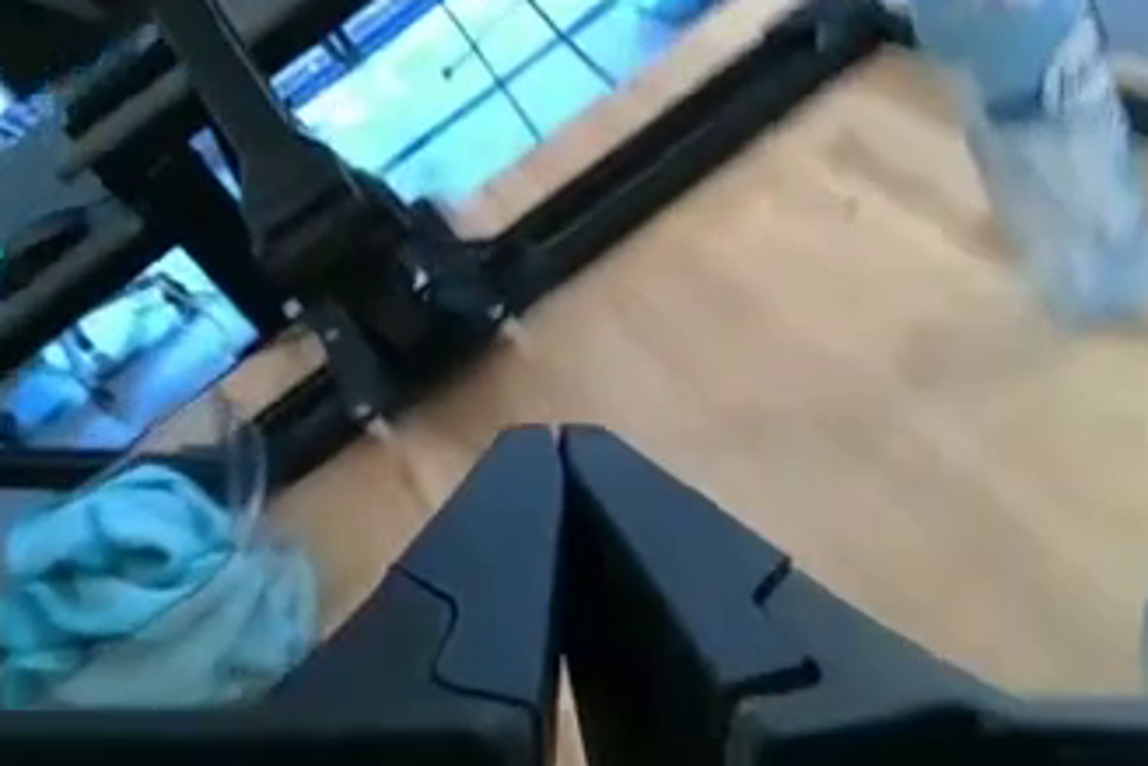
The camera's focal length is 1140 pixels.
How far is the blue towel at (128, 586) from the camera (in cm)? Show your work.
Actual size ≈ 16.7 cm
Endpoints: (7, 589), (312, 583)
Size in the image = √((312 − 7)² + (589 − 583)²) = 305 px
Depth = focal length × actual size ÷ size in the image = 1140 × 16.7 ÷ 305 = 62.4 cm
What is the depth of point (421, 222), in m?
0.824
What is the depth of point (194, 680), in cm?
59.7
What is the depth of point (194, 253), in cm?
116.7
